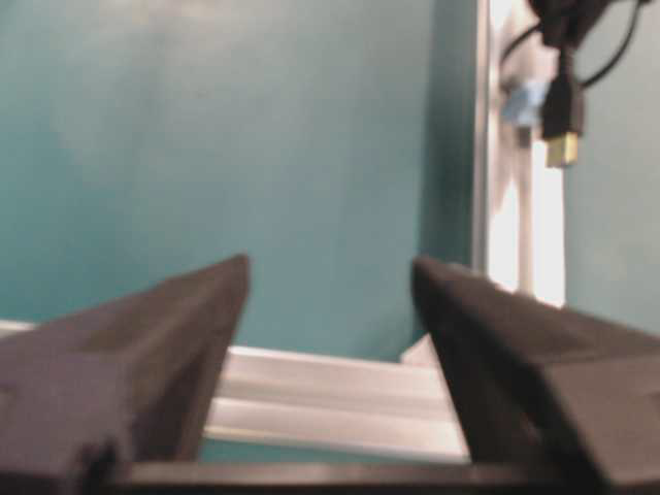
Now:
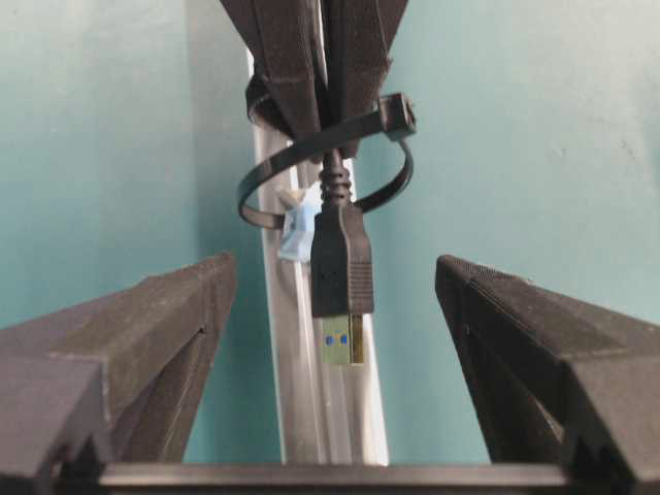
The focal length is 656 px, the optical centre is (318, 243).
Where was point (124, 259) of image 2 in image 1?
[371, 121]
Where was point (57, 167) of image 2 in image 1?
[332, 55]
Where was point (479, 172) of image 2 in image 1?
[626, 121]
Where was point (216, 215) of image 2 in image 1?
[439, 107]
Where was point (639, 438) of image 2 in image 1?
on the gripper
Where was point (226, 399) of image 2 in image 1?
[431, 224]
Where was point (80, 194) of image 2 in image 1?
[347, 75]
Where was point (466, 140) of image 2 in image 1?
[619, 99]
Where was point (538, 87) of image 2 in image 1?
out of view
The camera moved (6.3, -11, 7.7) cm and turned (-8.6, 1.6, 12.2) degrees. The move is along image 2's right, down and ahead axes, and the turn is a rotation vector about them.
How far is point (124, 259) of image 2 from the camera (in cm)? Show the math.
Same point in image 1: (371, 121)
Lens distortion: small
With the camera's turn undone = (371, 121) rotated by (8.6, -1.6, -12.2) degrees = (316, 9)
Parallax in y = 9 - 259 = -250 px
Pixels from centre = 9 - 243 = -234 px
Depth = (focal length · move down - pixels from centre · move ahead) / parallax = (656 · (-11) - (-234) · 7.7) / (-250) = (-7216 - (-1801.8)) / (-250) = -5414.2 / (-250) = 21.7 cm
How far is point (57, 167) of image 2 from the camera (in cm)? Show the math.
Same point in image 1: (332, 55)
Lens distortion: small
With the camera's turn undone = (332, 55) rotated by (8.6, -1.6, -12.2) degrees = (261, -53)
Parallax in y = -53 - 167 = -220 px
Pixels from centre = -53 - 243 = -296 px
Depth = (focal length · move down - pixels from centre · move ahead) / parallax = (656 · (-11) - (-296) · 7.7) / (-220) = (-7216 - (-2279.2)) / (-220) = -4936.8 / (-220) = 22.4 cm
